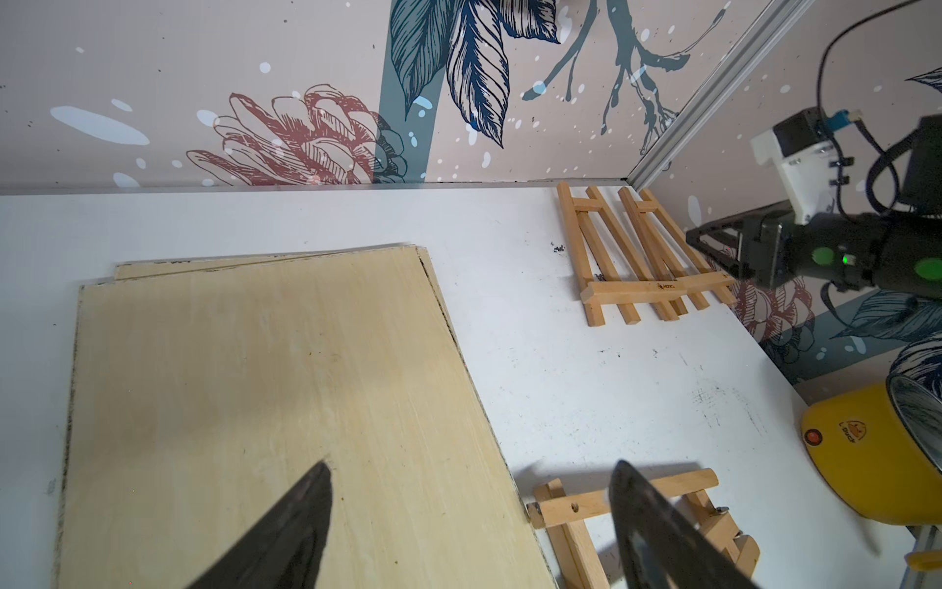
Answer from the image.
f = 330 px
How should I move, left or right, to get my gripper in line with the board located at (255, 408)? left
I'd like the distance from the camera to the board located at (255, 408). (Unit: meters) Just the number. 0.269
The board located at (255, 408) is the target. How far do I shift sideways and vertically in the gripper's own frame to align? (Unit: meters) 0.174 to the left / 0.115 down
